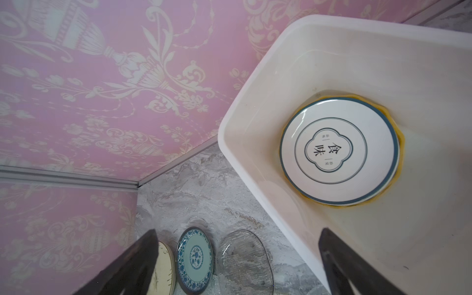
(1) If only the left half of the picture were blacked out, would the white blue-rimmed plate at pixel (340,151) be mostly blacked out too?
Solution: No
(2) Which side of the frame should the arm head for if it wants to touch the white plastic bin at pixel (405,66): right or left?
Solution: Right
